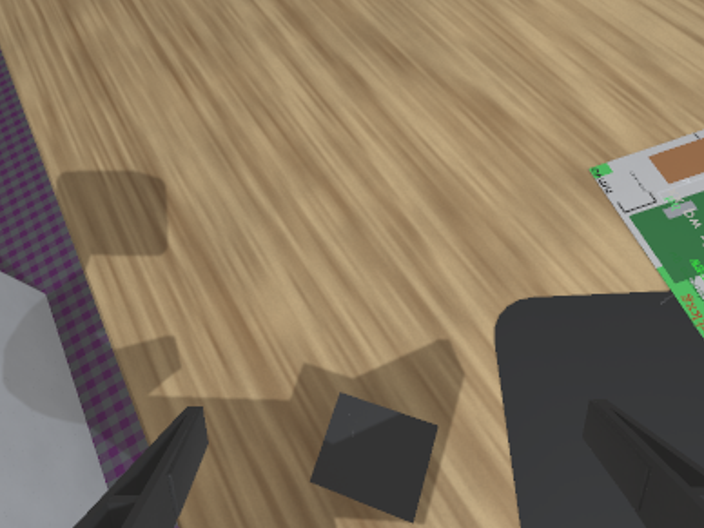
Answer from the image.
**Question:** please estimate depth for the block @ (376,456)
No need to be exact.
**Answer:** 118 mm.

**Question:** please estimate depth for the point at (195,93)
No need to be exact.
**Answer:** 215 mm.

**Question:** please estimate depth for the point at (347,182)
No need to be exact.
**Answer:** 184 mm.

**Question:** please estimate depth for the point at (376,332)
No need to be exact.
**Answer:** 156 mm.

